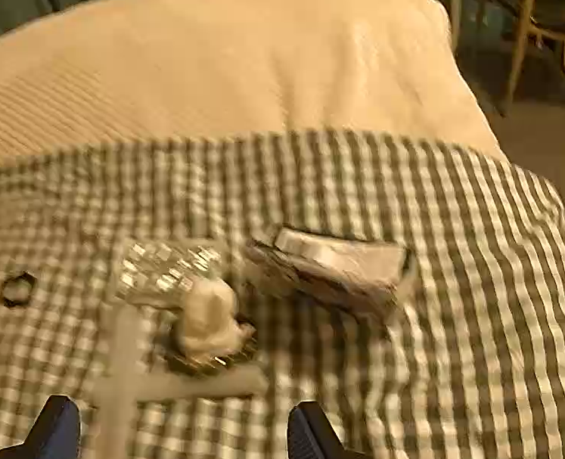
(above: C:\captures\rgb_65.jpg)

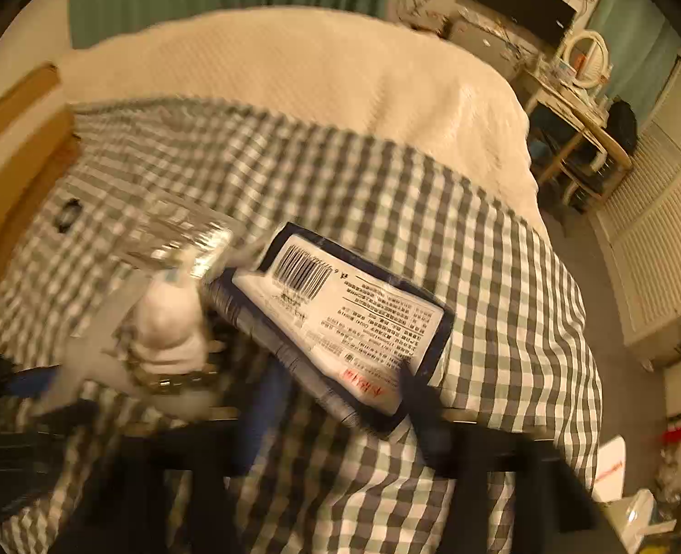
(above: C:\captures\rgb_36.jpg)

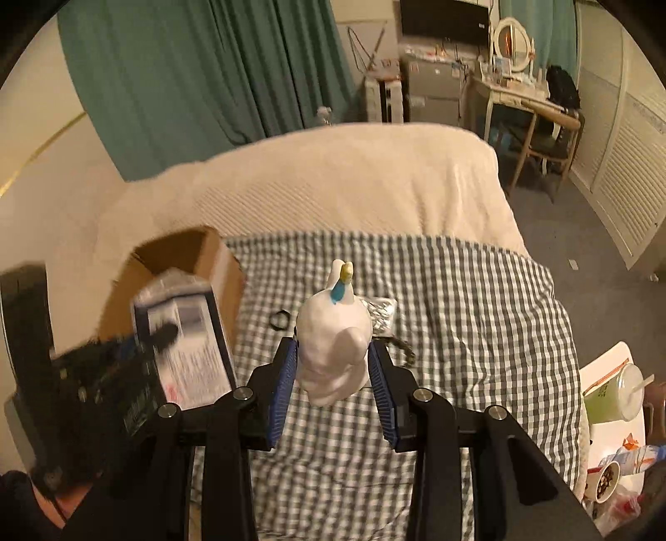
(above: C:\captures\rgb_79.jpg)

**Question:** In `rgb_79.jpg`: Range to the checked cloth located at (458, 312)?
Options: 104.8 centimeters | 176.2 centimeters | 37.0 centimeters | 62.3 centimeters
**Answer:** 37.0 centimeters

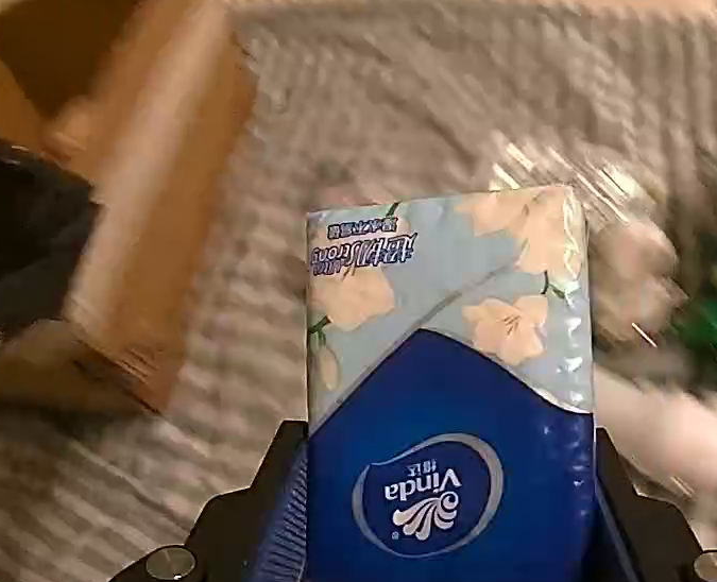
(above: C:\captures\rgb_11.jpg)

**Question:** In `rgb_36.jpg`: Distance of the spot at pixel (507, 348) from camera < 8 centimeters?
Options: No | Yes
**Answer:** No

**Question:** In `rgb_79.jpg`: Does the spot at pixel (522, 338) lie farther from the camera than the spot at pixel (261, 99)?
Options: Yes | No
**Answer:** No

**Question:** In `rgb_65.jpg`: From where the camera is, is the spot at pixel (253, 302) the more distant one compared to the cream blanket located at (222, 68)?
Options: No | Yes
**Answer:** No

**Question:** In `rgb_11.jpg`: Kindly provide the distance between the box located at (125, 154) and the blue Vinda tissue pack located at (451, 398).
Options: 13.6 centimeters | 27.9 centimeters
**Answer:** 27.9 centimeters

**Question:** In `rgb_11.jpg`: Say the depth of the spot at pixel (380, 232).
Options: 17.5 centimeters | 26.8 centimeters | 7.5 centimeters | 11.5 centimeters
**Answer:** 11.5 centimeters

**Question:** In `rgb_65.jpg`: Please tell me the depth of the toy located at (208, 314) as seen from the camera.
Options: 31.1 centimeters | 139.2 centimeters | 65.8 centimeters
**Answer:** 31.1 centimeters

